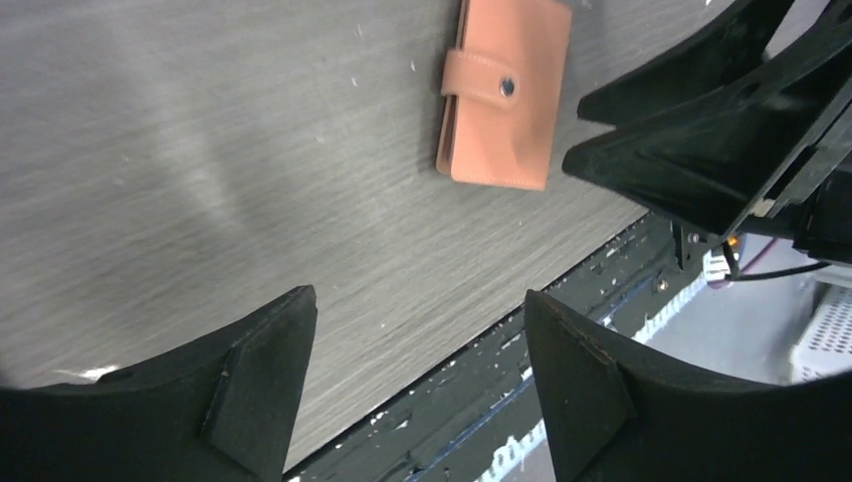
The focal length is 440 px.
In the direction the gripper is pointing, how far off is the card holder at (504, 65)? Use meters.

0.132

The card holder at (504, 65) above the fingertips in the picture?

yes

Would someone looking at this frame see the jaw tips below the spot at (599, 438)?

no

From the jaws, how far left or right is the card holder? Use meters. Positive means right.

0.045

